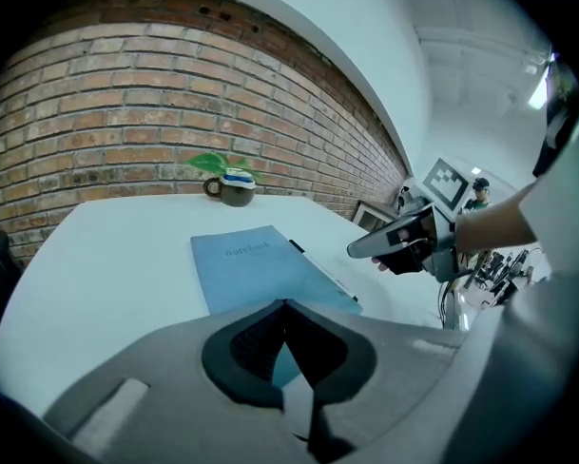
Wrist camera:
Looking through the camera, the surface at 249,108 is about 41 centimetres away.
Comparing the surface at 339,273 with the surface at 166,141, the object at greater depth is the surface at 166,141.
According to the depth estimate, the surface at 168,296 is 12 centimetres from the camera.
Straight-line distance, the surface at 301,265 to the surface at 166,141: 53 centimetres.
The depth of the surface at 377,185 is 146 centimetres.
